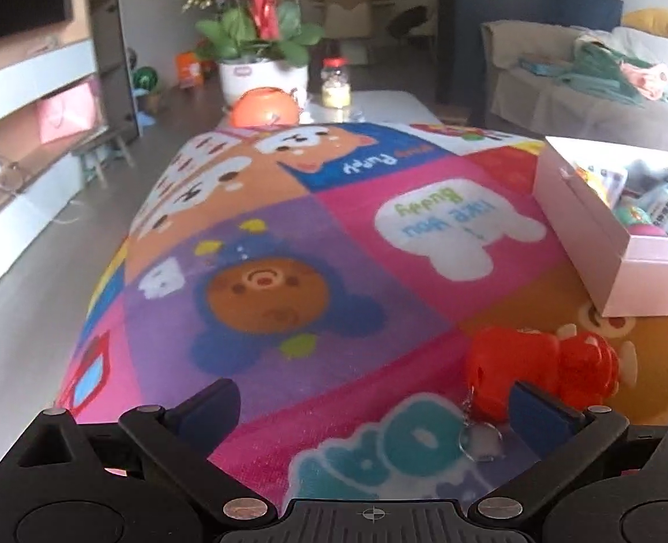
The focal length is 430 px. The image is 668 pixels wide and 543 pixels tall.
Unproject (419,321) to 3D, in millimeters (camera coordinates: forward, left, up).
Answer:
(275, -55, -33)

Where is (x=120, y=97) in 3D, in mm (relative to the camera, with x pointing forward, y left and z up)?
(2359, 1385, 1102)

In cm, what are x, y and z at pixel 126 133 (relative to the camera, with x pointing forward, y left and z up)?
(239.5, 131.7, 86.1)

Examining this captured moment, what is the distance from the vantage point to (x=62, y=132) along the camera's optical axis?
1.900 meters

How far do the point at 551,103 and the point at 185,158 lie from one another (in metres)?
1.235

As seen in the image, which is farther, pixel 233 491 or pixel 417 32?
pixel 417 32

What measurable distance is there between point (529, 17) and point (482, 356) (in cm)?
219.1

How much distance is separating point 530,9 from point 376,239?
2.067 metres

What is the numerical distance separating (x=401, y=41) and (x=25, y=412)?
3.987 metres

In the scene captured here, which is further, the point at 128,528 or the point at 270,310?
the point at 270,310

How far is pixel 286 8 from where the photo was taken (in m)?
1.043

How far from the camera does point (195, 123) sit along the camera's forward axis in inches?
104.45

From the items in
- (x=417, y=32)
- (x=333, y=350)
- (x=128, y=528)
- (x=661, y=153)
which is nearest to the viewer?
(x=128, y=528)

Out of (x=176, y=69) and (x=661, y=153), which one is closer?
(x=661, y=153)

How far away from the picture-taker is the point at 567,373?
0.603 ft

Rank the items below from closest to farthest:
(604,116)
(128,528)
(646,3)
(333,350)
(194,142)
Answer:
1. (128,528)
2. (333,350)
3. (194,142)
4. (604,116)
5. (646,3)

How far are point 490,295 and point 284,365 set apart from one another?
0.152 meters

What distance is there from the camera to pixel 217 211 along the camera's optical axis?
38.1 centimetres

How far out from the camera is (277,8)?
3.367ft

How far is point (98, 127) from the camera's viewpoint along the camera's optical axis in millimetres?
2017

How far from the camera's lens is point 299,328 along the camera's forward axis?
0.270m

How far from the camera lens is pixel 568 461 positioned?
0.067 m

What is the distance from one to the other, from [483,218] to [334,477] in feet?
0.914
